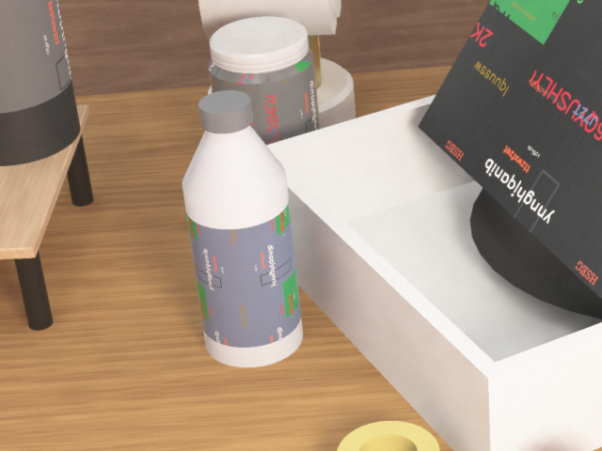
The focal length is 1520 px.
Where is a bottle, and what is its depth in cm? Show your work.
Position in the image: (241, 239)
Opposite edges: (222, 91), (259, 365)
Size in the image = sqrt((259 - 222)^2 + (365 - 91)^2) = 276 px
Actual size: about 17.1 cm
Depth = focal length * actual size / size in the image = 1520 * 17.1 / 276 = 94.2 cm
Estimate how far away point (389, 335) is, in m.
0.880
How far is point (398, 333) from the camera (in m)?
0.867
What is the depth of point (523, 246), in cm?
99.4
